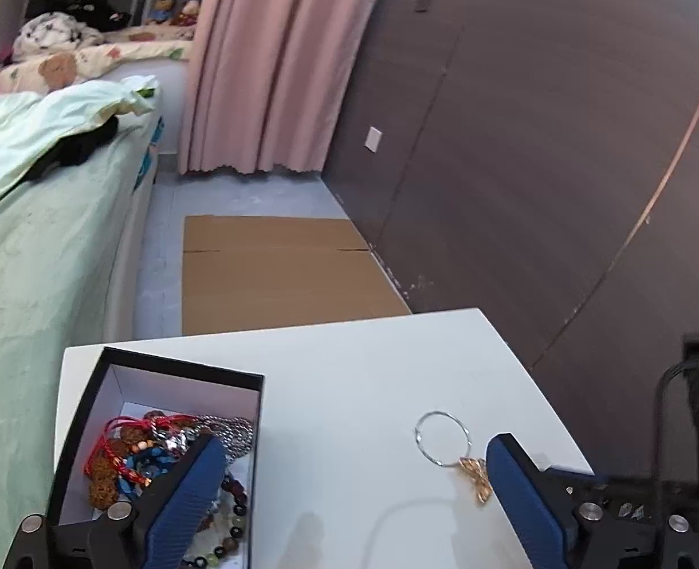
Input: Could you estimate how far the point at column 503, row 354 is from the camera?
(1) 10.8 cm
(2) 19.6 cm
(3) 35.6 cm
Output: (3) 35.6 cm
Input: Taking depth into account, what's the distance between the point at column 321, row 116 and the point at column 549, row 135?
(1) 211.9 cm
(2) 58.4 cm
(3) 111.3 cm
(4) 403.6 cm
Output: (3) 111.3 cm
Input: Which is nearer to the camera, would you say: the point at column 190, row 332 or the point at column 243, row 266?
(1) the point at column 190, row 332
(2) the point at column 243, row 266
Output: (1) the point at column 190, row 332
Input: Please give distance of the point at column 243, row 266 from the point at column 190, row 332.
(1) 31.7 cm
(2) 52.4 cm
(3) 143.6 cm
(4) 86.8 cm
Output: (1) 31.7 cm
